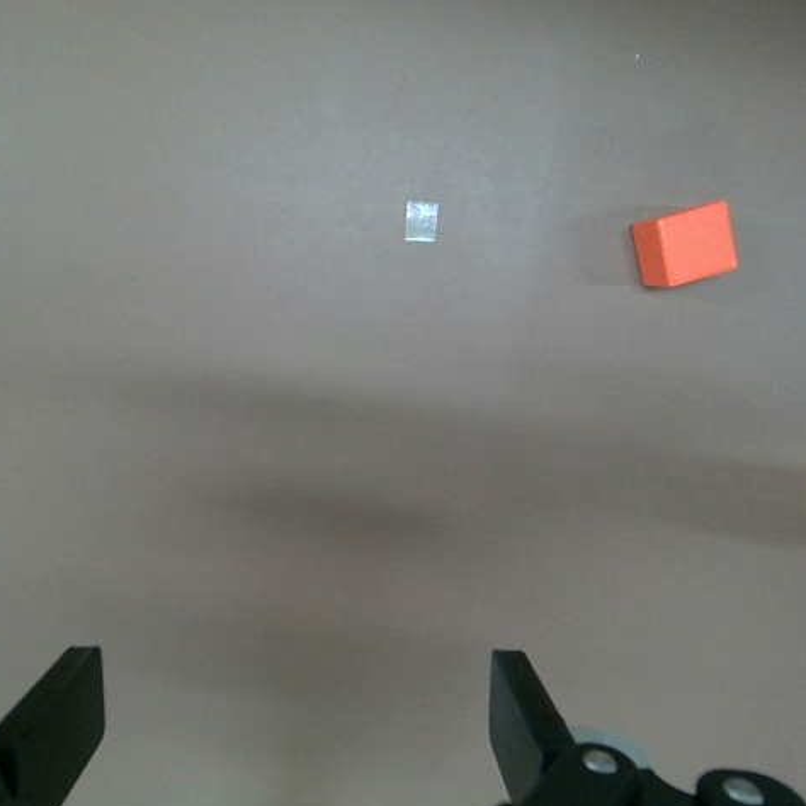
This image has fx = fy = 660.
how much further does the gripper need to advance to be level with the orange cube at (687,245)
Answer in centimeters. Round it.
The orange cube at (687,245): 32 centimeters.
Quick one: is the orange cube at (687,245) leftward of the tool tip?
No.
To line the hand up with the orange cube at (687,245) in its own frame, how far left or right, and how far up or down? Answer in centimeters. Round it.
The gripper should go 26 centimeters to the right and 16 centimeters up.
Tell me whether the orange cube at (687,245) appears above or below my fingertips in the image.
In the image, the orange cube at (687,245) is above the fingertips.
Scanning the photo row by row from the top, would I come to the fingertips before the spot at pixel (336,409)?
No.
